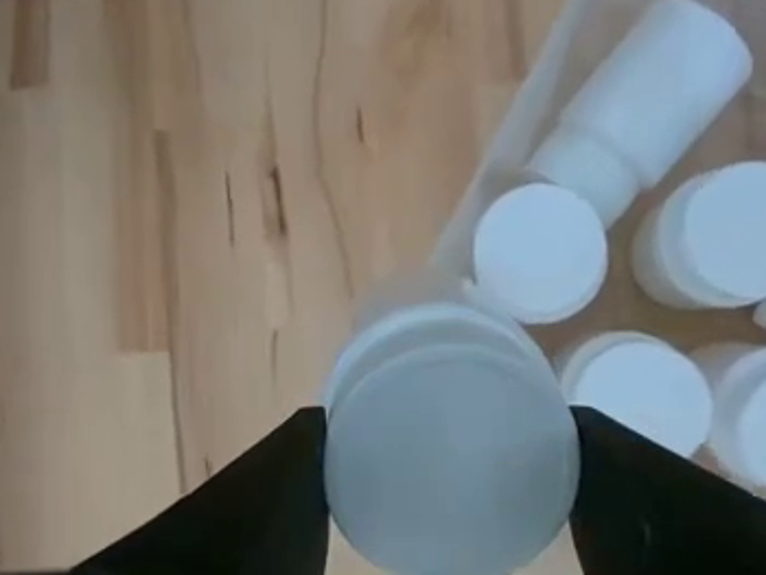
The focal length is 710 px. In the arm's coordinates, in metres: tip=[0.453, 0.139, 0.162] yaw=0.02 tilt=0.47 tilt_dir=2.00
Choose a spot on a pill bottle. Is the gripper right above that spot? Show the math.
Pill bottle: at (449, 451)
Spot straight below the gripper: (456, 443)
Gap right in the picture: about 0.000 m
Gap up in the picture: about 0.000 m
Picture right, in the arm's axes = (cos(yaw), sin(yaw)) = (cos(0.02), sin(0.02)) = (1.000, 0.020)
Picture up, in the arm's axes = (-sin(yaw), cos(yaw)) = (-0.020, 1.000)
Move = gap right * picture right + gap up * picture up = 0.000 * (1.000, 0.020) + 0.000 * (-0.020, 1.000) = (0.000, 0.000) m
New position = tip + move = (0.453, 0.139) + (0.000, 0.000) = (0.453, 0.139) m
Length of the move = sqrt(0.000^2 + 0.000^2) = 0.000 m
Lined up (within 0.02 m)? 0.000 < 0.02, so yes
